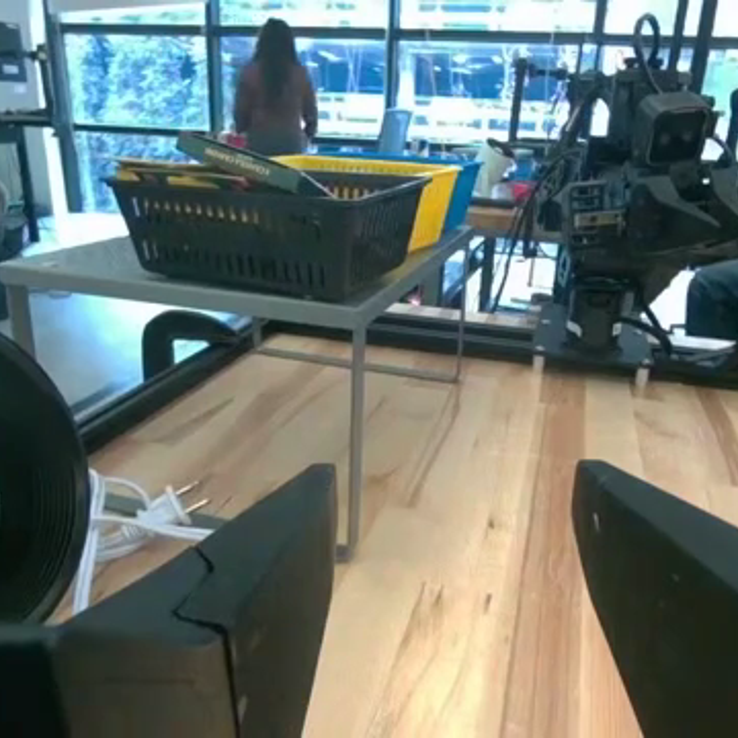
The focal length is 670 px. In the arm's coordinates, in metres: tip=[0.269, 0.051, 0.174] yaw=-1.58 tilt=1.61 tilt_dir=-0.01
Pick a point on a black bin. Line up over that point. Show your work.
Black bin: pixel (281, 212)
Going straight down, the gripper lands: below the image
Offset right in the image ≈ -0.071 m
Offset up in the image ≈ 0.233 m
Image right, in the arm's axes = (cos(yaw), sin(yaw)) = (cos(-1.58), sin(-1.58)) = (-0.009, -1.000)
Image up, in the arm's axes = (-sin(yaw), cos(yaw)) = (1.000, -0.009)
Move = offset right * image right + offset up * image up = -0.071 * (-0.009, -1.000) + 0.233 * (1.000, -0.009) = (0.234, 0.069) m
Target = tip + move = (0.269, 0.051) + (0.234, 0.069) = (0.503, 0.120) m
Length of the move = sqrt(0.234^2 + 0.069^2) = 0.244 m
Lined up before the move (within 0.02 m)? 0.244 >= 0.02, so no
